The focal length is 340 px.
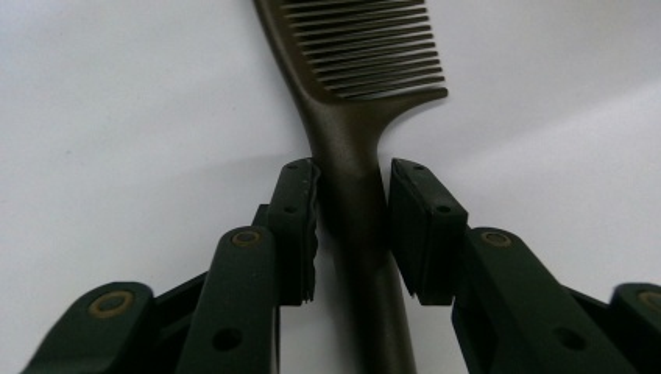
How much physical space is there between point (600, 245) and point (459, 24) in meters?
0.088

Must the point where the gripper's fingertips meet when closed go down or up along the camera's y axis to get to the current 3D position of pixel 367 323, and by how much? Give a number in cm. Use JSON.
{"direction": "down", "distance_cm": 3.5}

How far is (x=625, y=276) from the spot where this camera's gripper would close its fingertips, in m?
0.096

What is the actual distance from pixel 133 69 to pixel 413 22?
0.279 ft

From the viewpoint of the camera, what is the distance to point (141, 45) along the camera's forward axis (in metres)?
0.101

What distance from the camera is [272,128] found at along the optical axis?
10.5 centimetres

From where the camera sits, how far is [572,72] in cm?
10.6

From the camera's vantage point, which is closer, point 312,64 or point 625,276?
point 312,64

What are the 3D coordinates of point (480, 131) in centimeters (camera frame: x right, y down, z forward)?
(4.8, -1.8, 10.8)

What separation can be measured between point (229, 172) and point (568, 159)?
109 millimetres

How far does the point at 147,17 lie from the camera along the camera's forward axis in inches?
3.95

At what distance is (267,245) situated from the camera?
0.211 feet

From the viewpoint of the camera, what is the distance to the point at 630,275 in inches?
4.53

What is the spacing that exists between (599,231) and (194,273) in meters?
0.136

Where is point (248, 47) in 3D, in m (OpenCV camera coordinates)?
(-0.025, -0.042, 0.102)

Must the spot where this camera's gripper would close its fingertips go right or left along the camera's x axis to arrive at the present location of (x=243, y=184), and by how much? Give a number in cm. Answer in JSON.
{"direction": "left", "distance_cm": 3.7}

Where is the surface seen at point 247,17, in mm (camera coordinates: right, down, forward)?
(-25, -51, 101)

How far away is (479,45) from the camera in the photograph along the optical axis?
104 mm

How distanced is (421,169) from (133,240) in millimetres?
92

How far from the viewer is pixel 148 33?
0.101 metres

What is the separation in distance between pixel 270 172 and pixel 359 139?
3.3 cm

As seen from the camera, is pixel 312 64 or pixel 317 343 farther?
pixel 317 343

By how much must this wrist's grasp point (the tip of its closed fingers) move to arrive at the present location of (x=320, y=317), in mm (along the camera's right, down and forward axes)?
(-13, 42, 2)

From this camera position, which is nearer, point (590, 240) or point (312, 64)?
point (312, 64)

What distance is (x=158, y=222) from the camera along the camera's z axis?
0.108 metres
